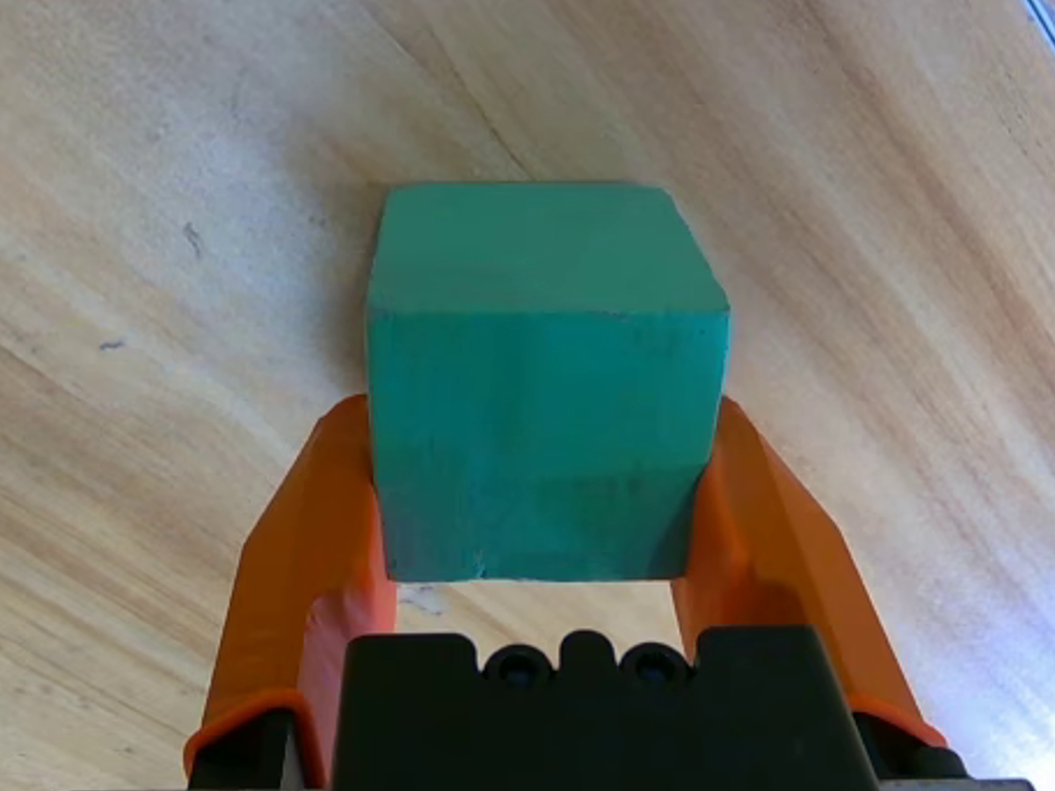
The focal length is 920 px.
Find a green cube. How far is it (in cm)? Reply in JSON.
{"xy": [550, 316], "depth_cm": 9.8}
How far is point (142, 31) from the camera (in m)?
0.121
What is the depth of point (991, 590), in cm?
18.2
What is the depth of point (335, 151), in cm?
13.0
